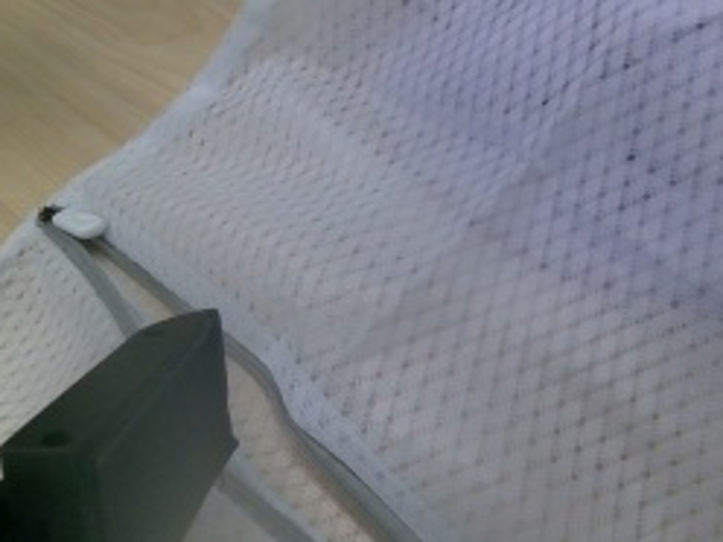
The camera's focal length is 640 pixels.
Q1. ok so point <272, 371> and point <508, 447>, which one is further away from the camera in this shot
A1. point <272, 371>

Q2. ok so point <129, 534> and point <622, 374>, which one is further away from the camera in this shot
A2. point <622, 374>

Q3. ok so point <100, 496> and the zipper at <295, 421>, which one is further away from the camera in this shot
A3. zipper at <295, 421>

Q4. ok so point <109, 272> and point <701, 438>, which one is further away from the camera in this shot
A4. point <109, 272>

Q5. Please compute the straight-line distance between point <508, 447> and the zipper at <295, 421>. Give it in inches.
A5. 2.4

